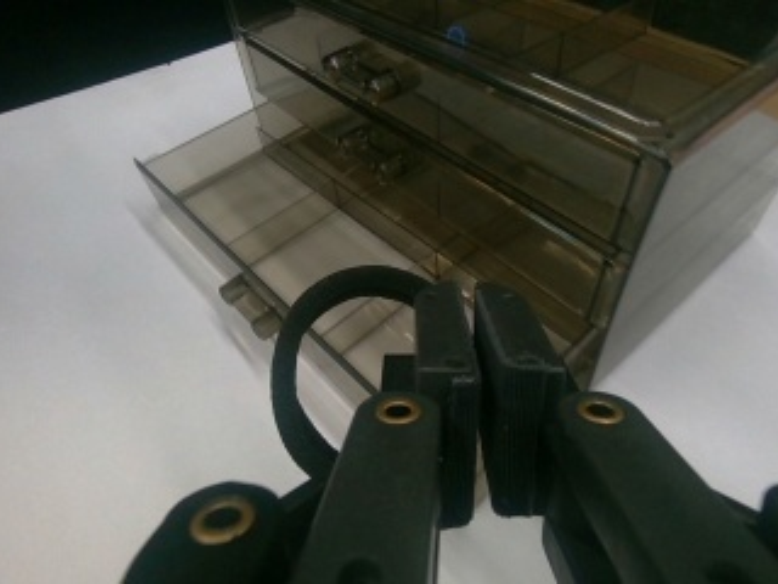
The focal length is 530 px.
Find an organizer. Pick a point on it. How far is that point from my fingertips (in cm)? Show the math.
Where the fingertips would meet: at (449, 322), depth ≈ 11.2 cm
Organizer: at (543, 147), depth ≈ 15.2 cm
Forward = object depth - fingertip depth = 15.2 - 11.2 = 4.0 cm
Right of the fingertips ≈ 3.0 cm
Down from the fingertips ≈ -4.8 cm
Total distance = √(forward² + right² + down²) = √(4.0² + 3.0² + (-4.8)²) = 6.9 cm
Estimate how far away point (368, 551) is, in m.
0.05
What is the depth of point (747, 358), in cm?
20.8
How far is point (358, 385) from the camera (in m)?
0.17
